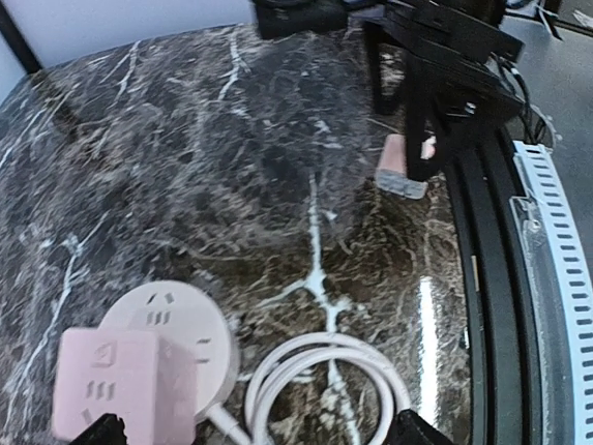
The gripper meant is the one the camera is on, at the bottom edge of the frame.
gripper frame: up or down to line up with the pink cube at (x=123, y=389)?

down

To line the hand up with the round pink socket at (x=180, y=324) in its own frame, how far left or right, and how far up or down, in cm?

5.1 centimeters to the left and 4.9 centimeters down

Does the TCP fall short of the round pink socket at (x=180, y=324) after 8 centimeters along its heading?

yep

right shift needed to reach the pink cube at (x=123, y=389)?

nope

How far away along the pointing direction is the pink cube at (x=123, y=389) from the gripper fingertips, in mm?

46 millimeters

